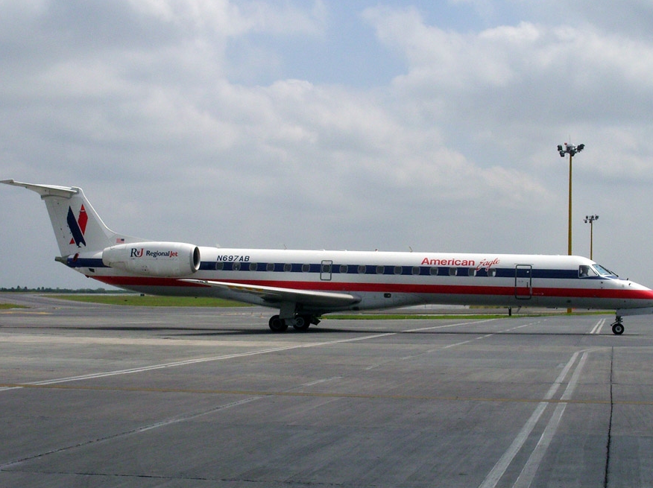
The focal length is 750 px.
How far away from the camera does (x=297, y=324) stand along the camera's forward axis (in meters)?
32.2

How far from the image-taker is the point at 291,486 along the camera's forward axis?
6.75 meters

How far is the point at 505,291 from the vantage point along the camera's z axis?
31.0 metres

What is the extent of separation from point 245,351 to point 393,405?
10287mm

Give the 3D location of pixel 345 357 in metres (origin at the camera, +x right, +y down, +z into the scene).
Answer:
(0.49, 2.94, 19.31)

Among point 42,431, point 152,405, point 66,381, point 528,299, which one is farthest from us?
point 528,299

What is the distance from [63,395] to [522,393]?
7.67 metres

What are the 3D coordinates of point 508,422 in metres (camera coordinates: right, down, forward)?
(2.48, 2.43, 10.21)

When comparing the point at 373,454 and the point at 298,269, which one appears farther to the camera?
the point at 298,269

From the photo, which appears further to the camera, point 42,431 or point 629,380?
point 629,380

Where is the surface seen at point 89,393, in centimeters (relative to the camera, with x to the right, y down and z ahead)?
(-395, 249, 1253)

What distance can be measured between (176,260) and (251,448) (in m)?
24.7

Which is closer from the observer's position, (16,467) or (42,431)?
(16,467)

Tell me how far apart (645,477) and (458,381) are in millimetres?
7613

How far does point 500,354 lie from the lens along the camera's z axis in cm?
2078

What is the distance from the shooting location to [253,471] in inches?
286

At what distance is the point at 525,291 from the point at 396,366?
15.2 metres

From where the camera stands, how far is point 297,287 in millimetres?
32575

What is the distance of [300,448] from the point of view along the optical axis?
27.4 feet

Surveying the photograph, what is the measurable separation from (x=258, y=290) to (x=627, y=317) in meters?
30.7

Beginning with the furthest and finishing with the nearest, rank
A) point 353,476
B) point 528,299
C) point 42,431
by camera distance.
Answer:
point 528,299 > point 42,431 > point 353,476

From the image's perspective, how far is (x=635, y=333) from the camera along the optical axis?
32.2 m

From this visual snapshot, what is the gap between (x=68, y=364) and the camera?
17.1 m
